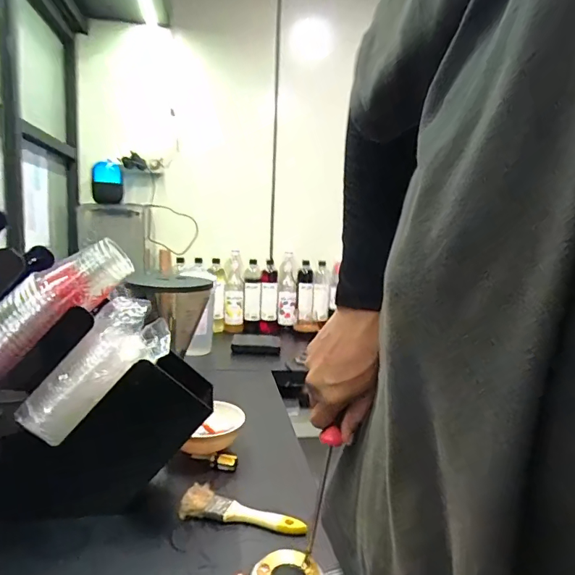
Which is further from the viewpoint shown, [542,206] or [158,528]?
[158,528]

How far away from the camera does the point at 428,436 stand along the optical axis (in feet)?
0.797

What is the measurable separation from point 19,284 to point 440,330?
552 mm

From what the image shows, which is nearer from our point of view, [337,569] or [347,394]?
[347,394]

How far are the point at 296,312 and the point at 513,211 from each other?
1.517 metres

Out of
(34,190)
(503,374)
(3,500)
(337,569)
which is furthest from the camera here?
(34,190)

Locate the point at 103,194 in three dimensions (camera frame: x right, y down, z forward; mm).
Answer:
(-602, -304, 1409)

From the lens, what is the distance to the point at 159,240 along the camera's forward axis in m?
1.487

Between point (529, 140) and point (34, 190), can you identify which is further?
point (34, 190)

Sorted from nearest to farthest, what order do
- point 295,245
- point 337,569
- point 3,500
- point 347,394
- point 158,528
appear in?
point 347,394 < point 337,569 < point 158,528 < point 3,500 < point 295,245

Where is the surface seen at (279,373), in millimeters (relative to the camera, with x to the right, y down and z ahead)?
(-22, 249, 1253)

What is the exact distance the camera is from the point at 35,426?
56.0 cm

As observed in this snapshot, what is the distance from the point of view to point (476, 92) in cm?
20.4

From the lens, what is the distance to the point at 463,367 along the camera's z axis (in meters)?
0.208

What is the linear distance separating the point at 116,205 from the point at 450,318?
4.529 ft

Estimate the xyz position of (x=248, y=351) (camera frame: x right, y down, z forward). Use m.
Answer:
(-0.124, 0.206, 1.385)

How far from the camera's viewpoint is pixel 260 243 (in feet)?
6.075

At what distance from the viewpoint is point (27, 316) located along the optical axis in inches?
21.91

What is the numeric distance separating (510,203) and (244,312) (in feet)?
5.134

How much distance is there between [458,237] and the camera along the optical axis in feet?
0.668

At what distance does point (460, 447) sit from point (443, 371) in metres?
0.039

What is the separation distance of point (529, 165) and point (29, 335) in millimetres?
576

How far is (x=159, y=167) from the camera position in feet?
5.070
